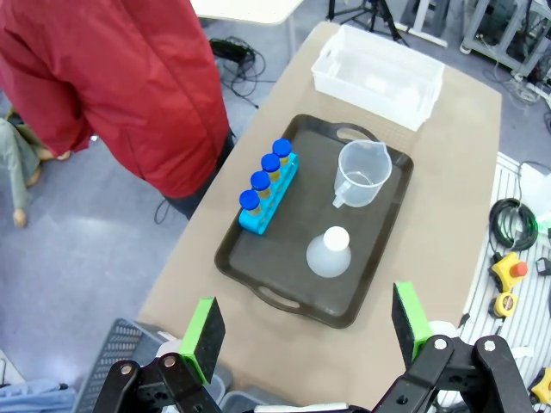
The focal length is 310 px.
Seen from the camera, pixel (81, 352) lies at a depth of 54.8in.
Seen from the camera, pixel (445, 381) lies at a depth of 3.2in.
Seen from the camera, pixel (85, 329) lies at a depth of 56.6in.
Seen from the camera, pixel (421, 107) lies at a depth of 27.3in.
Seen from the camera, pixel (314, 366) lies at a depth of 20.8in.
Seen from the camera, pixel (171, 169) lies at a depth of 29.2in.
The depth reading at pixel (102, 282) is 60.1in.
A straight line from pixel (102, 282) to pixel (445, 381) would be 71.3in long.
